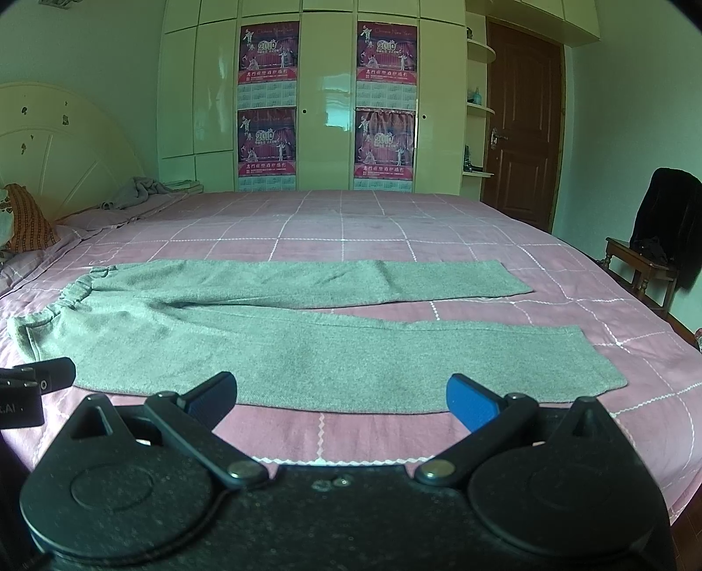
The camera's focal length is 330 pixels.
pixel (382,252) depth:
0.65 meters
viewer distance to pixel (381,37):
1.45 meters
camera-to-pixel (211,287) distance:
0.46 meters
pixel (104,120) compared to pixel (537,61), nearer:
pixel (104,120)
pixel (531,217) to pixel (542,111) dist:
0.93 meters
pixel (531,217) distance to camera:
2.38 meters
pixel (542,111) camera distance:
1.97 meters
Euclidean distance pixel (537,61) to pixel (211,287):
2.90 meters
